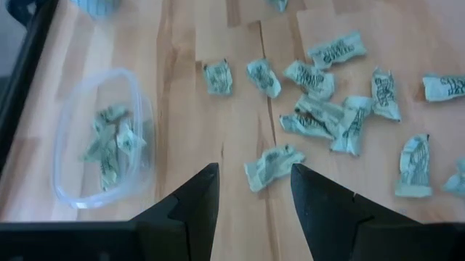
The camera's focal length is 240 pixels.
<question>Where, right or left, would the container at <110, 89> be in a top-bottom flipped copy of the picture?</question>
<answer>left</answer>
<question>Which half of the photo, left or right, would you crop off to get rid of the container at <110, 89>?</question>
<answer>left</answer>
